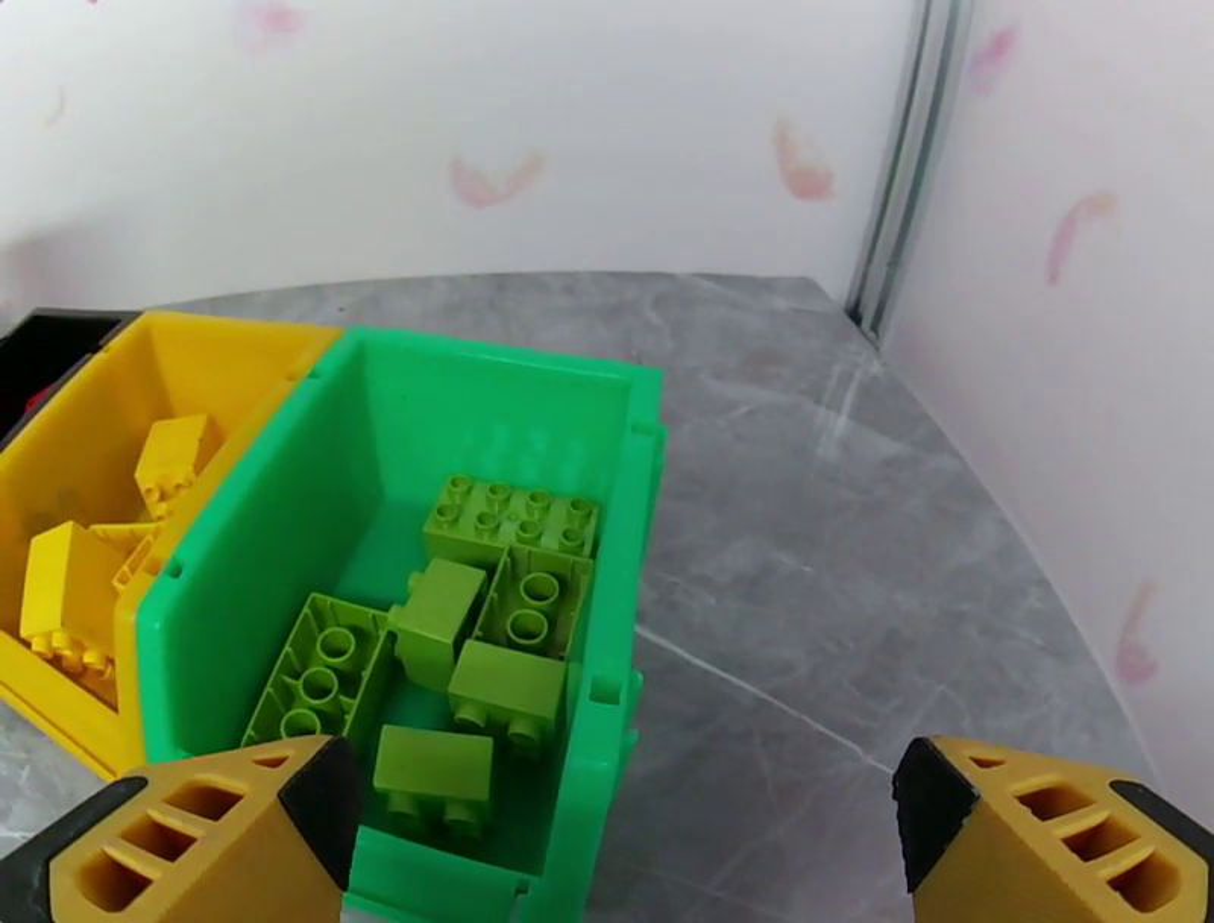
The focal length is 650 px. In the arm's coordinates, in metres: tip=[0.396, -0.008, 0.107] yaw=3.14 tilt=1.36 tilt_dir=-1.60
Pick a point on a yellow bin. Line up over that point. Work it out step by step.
Yellow bin: pixel (228, 393)
Where the gripper would land: (613, 850)
Gap right in the picture ≈ -0.168 m
Gap up in the picture ≈ 0.167 m
Picture right, in the arm's axes = (cos(yaw), sin(yaw)) = (cos(3.14), sin(3.14)) = (-1.000, 0.002)
Picture up, in the arm's axes = (-sin(yaw), cos(yaw)) = (-0.002, -1.000)
Move = gap right × picture right + gap up × picture up = -0.168 × (-1.000, 0.002) + 0.167 × (-0.002, -1.000) = (0.168, -0.167) m
Goal = tip + move = (0.396, -0.008) + (0.168, -0.167) = (0.564, -0.175) m
Distance to move = √(0.168² + (-0.167)²) = 0.237 m
Lined up before moving (within 0.02 m)? 0.237 ≥ 0.02, so no
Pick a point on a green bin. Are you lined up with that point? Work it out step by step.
Green bin: pixel (609, 609)
Where the gripper would land: (613, 850)
Gap right in the picture ≈ -0.003 m
Gap up in the picture ≈ 0.052 m
Picture right, in the arm's axes = (cos(yaw), sin(yaw)) = (cos(3.14), sin(3.14)) = (-1.000, 0.002)
Picture up, in the arm's axes = (-sin(yaw), cos(yaw)) = (-0.002, -1.000)
Move = gap right × picture right + gap up × picture up = -0.003 × (-1.000, 0.002) + 0.052 × (-0.002, -1.000) = (0.003, -0.052) m
Goal = tip + move = (0.396, -0.008) + (0.003, -0.052) = (0.399, -0.060) m
Distance to move = √(0.003² + (-0.052)²) = 0.052 m
Lined up (within 0.02 m)? 0.052 ≥ 0.02, so no
